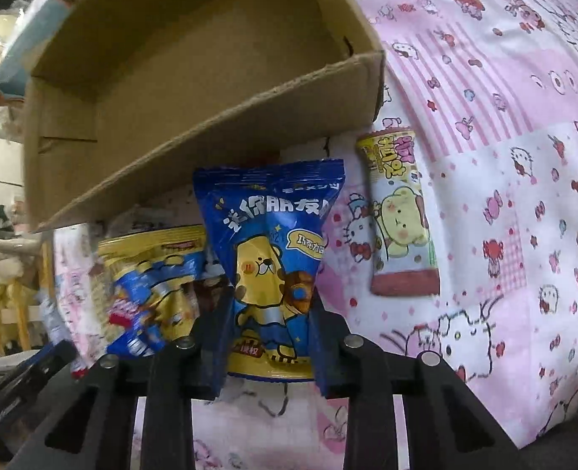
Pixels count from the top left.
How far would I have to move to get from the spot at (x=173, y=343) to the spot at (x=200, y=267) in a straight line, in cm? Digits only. 9.1
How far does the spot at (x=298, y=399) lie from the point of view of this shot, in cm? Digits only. 14.1
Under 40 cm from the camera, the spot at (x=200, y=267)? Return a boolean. true
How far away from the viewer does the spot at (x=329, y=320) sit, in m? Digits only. 0.097
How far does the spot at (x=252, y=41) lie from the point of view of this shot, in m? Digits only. 0.158
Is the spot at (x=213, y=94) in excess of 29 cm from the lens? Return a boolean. false
